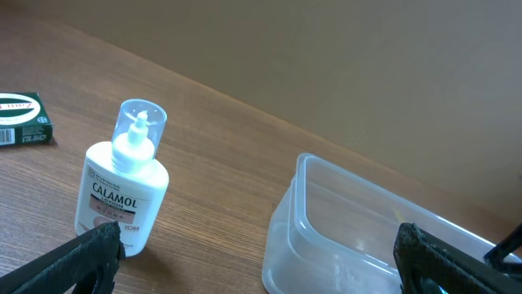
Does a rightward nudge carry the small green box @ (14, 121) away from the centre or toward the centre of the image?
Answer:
toward the centre
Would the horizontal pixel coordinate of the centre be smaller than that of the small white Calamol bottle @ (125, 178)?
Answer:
no
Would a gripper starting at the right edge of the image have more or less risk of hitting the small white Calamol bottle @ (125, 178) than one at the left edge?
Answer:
less
